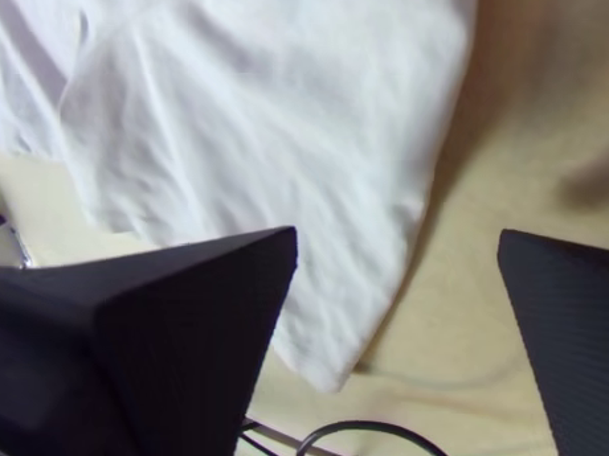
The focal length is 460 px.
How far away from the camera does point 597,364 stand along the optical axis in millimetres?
65

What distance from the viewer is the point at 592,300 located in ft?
0.216

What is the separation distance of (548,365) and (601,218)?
0.146ft

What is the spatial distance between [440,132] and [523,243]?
36mm

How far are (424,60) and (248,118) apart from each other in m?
0.068

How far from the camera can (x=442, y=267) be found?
14.2cm

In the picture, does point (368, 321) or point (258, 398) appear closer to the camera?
point (368, 321)

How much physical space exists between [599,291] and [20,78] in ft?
1.104

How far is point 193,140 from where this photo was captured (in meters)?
0.171

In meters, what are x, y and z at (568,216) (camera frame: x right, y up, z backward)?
(0.070, 0.001, -0.108)

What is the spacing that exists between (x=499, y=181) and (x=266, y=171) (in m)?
0.079

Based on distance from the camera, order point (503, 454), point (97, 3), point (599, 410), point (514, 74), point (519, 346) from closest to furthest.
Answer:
point (599, 410) < point (514, 74) < point (519, 346) < point (97, 3) < point (503, 454)

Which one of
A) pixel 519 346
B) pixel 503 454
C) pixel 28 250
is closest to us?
pixel 519 346

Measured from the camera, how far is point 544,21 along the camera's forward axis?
8.4 centimetres

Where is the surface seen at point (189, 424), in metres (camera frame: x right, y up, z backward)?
(-0.022, -0.037, -0.077)

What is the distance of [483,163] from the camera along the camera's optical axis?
0.371 ft

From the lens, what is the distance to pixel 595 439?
67 millimetres

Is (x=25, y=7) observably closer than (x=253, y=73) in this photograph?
No

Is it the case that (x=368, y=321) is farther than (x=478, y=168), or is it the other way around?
(x=368, y=321)

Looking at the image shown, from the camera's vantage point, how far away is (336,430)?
242 mm

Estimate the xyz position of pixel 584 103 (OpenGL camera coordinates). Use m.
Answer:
(0.065, 0.027, -0.089)

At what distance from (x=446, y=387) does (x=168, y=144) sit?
0.153 m

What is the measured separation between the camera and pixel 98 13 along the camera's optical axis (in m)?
0.172
